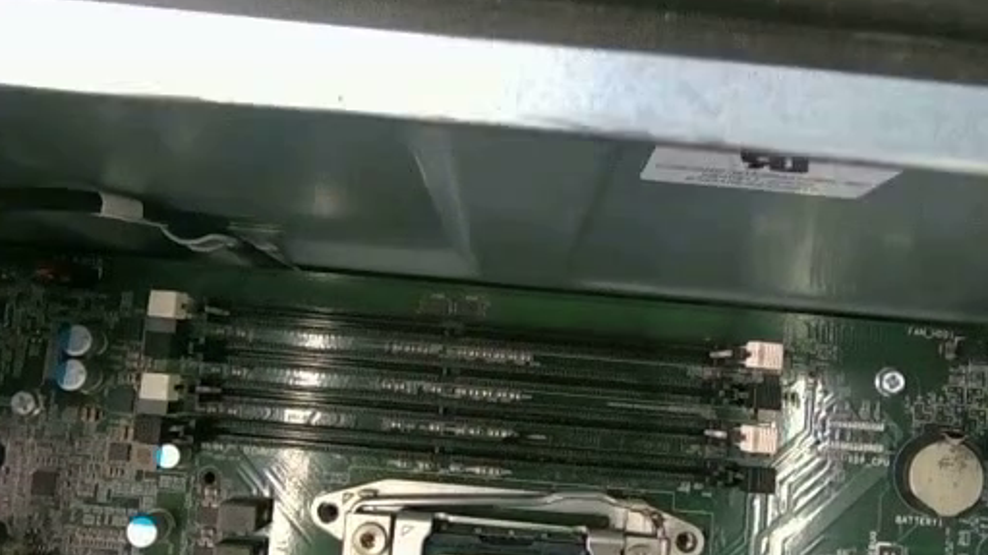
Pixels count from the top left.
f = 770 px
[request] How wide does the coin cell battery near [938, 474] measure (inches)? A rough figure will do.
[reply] 1 in
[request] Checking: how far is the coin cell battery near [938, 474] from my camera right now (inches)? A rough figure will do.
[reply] 8 in
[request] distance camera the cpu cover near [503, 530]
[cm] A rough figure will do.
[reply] 20 cm
